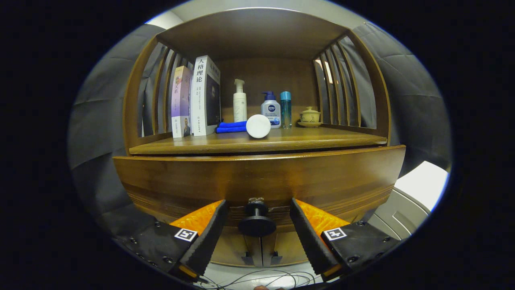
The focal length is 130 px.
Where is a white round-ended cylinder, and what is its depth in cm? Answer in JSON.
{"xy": [258, 126], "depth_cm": 19.1}
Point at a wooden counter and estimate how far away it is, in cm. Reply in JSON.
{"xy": [322, 141], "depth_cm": 15.4}
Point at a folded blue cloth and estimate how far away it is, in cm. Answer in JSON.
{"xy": [231, 125], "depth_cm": 34.2}
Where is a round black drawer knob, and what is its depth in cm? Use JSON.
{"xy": [256, 221], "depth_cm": 10.9}
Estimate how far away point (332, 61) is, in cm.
30.4
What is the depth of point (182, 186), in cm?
14.1
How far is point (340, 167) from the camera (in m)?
0.14
